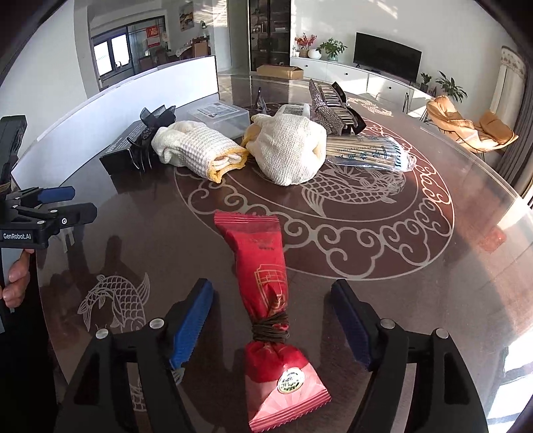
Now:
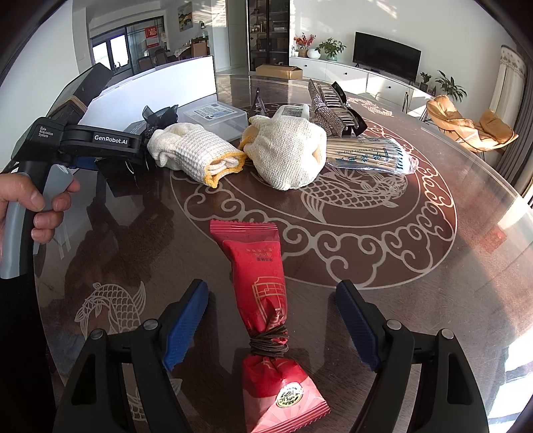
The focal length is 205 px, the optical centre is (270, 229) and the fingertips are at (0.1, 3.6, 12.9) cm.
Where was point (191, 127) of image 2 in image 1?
[194, 124]
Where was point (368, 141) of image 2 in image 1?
[367, 139]
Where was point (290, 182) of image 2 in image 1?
[292, 177]
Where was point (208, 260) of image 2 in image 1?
[212, 252]
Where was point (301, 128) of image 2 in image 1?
[302, 126]
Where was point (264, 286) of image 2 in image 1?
[266, 272]
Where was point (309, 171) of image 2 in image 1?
[309, 167]
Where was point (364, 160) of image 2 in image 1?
[363, 158]
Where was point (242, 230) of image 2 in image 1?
[244, 222]
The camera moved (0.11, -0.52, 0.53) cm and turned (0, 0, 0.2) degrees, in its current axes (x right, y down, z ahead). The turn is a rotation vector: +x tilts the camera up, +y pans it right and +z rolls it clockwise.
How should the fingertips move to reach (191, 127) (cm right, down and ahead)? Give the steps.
In image 1: (194, 124)
Lens distortion: too large to triangulate
Estimated depth ≈ 17.4 cm
Right of the camera ≈ -7.8 cm
Down from the camera ≈ -10.1 cm
Offset = (right, down, depth) - fingertips = (-7.8, -10.1, 17.4) - (0.1, 3.6, 12.9) = (-7.9, -13.7, 4.5) cm
Would closing now pinch that exact spot? no
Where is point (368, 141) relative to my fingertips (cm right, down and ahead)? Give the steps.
In image 1: (367, 139)
Lens distortion: too large to triangulate
Estimated depth ≈ 19.6 cm
Right of the camera ≈ 11.1 cm
Down from the camera ≈ -9.9 cm
Offset = (right, down, depth) - fingertips = (11.1, -9.9, 19.6) - (0.1, 3.6, 12.9) = (11.0, -13.5, 6.7) cm
Would closing now pinch that exact spot? no
